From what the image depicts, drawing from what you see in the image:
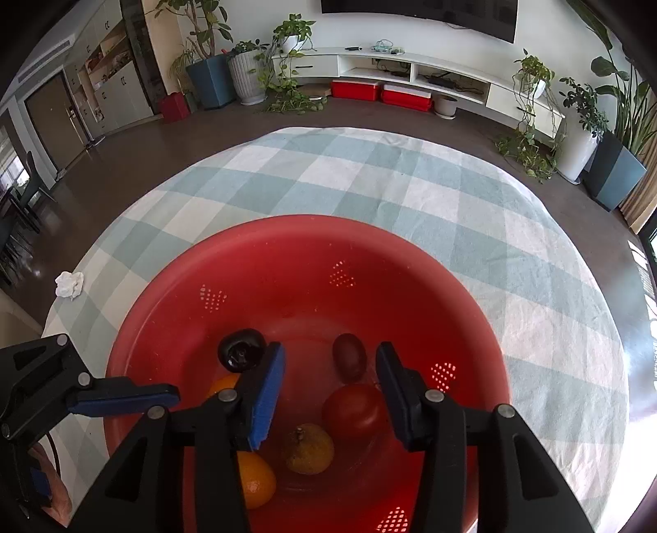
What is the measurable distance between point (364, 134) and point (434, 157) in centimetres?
9.8

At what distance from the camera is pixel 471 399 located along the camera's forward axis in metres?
0.09

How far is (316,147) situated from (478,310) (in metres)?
0.26

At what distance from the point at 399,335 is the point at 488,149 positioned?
161.0 cm

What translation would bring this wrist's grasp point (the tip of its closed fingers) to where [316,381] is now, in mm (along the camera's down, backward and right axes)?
(20, -11, -8)

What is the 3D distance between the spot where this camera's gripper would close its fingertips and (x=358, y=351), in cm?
1.7

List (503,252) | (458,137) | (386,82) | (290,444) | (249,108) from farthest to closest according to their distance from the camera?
(249,108), (386,82), (458,137), (503,252), (290,444)

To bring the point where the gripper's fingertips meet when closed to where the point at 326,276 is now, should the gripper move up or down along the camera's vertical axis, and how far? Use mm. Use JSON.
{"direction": "up", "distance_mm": 41}

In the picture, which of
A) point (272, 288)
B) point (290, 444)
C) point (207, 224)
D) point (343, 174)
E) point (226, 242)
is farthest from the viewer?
point (343, 174)

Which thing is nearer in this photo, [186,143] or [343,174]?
[343,174]

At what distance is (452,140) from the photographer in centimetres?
117.1

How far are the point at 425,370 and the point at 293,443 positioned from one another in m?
0.08

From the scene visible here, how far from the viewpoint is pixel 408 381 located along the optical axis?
82 millimetres

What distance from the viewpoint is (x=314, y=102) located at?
1.45 m

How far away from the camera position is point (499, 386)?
8.2 cm

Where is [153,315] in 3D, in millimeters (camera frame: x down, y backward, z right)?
(17, -113, -96)

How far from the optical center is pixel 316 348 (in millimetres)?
151

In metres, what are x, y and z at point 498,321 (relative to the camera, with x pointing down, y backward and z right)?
(0.027, -0.153, 0.124)

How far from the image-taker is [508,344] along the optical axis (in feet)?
0.47

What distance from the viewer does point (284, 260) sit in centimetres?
14.1

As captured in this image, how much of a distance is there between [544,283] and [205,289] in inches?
10.48

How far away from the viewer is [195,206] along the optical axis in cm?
23.3

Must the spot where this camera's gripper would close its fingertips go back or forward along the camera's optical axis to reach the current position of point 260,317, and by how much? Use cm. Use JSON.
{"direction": "forward", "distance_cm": 2.8}

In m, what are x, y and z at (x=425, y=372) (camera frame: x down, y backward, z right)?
(0.047, -0.122, 0.052)

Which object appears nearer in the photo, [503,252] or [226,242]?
[226,242]

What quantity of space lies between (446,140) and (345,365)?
5.008 ft
